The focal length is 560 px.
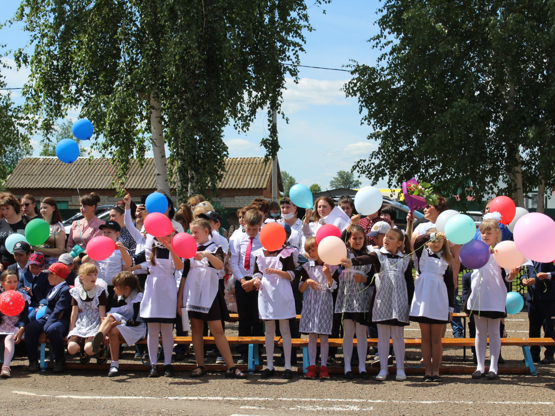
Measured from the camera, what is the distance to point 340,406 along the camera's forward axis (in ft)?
15.5

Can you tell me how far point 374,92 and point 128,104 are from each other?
8.18 m

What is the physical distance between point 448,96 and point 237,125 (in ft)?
21.8

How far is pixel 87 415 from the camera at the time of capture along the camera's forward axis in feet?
14.6

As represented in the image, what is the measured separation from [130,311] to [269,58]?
966 cm

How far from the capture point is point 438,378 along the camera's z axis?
18.4ft

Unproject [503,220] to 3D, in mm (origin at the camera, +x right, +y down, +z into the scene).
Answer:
(2484, 134, 6105)

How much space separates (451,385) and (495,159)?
44.2 ft

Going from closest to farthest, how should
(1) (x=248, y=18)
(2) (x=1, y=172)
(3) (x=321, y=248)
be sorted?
(3) (x=321, y=248) < (1) (x=248, y=18) < (2) (x=1, y=172)

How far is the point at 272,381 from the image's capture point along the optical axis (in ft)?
18.6

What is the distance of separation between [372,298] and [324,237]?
81cm

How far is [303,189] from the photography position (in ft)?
23.0

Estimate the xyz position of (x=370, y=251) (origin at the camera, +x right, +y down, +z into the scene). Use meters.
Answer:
(1.01, 0.47, 6.03)

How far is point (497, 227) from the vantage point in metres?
5.80

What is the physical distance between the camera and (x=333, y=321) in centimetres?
584

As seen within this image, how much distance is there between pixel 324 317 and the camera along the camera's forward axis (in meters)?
5.78

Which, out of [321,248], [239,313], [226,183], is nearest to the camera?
[321,248]

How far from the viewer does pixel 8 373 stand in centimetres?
591

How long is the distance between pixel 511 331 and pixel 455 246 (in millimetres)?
2808

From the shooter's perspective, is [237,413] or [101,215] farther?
[101,215]

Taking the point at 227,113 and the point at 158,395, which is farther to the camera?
the point at 227,113

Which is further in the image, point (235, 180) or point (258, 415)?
point (235, 180)

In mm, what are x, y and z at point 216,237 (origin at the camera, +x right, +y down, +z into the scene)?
(-673, 323, 6212)
